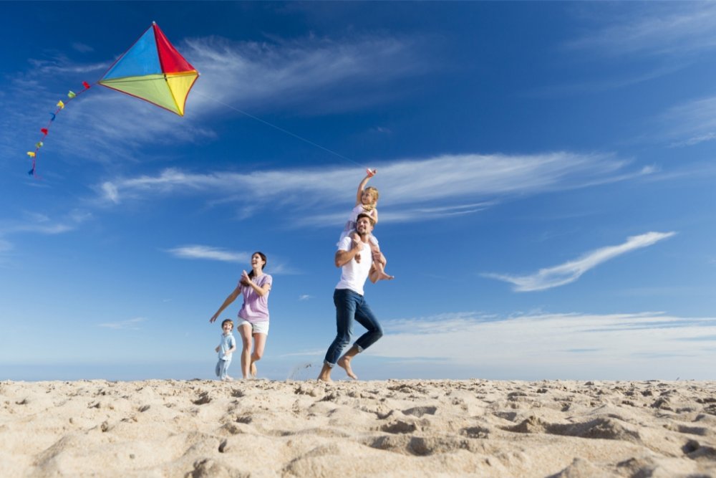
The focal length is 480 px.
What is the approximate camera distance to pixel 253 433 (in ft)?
9.25

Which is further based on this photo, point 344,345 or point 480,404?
point 344,345

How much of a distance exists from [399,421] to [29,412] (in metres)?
2.72

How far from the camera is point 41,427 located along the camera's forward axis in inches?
114

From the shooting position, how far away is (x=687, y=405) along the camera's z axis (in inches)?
150

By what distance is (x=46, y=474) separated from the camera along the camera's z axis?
85.7 inches

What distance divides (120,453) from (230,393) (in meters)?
2.28

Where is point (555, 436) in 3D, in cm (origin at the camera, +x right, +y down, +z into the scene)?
(104, 104, 255)

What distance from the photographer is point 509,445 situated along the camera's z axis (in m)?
2.39

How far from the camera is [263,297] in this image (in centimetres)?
735

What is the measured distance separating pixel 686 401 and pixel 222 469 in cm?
395

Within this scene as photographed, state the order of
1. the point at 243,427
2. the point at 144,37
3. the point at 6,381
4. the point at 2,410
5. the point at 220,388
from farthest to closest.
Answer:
1. the point at 144,37
2. the point at 6,381
3. the point at 220,388
4. the point at 2,410
5. the point at 243,427

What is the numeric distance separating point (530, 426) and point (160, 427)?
2.23 m

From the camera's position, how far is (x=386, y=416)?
3.35 meters

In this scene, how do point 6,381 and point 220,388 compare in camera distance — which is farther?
point 6,381

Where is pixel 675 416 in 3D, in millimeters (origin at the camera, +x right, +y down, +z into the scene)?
(2151, 1203, 3275)

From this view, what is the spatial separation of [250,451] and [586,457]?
5.23 ft

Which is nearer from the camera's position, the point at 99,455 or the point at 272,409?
the point at 99,455

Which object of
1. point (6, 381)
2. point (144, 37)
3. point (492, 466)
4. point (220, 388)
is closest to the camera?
point (492, 466)

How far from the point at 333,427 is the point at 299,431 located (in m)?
0.22

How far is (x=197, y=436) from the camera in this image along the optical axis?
2695 mm

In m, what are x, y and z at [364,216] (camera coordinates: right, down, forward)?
(0.09, -0.28, 6.13)

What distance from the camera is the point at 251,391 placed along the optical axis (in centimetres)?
459
